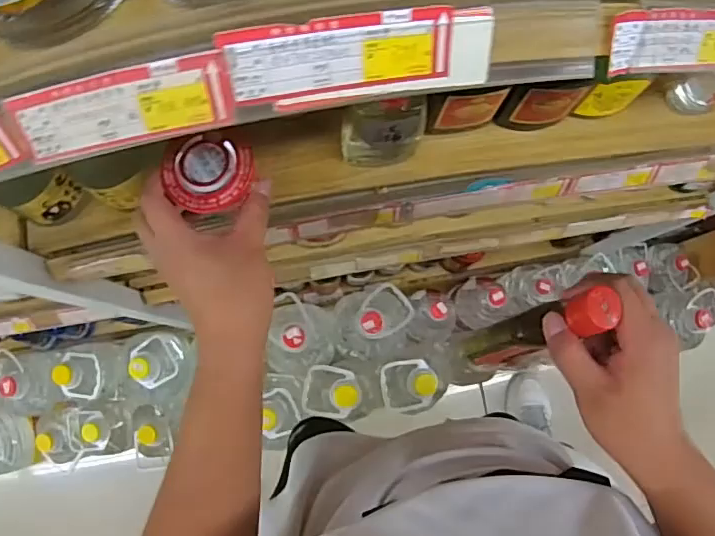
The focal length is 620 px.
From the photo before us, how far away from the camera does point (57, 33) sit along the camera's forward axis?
225 millimetres

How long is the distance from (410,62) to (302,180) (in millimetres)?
298

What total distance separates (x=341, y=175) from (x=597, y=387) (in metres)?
0.289

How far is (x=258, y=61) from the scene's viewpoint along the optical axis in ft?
0.780

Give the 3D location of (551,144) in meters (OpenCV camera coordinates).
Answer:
(0.180, -0.117, 0.548)

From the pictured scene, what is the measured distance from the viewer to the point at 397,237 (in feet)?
2.716

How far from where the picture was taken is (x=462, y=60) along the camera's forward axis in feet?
0.842

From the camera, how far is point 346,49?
239mm

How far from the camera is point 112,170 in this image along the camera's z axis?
1.404 ft

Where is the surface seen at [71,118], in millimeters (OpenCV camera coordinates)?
(-121, -65, 236)

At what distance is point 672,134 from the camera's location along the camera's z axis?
0.563 meters

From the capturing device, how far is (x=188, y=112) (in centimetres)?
24.9

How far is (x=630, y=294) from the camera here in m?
0.364

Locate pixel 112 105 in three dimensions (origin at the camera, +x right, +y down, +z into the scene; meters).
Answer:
(-0.102, -0.070, 0.238)
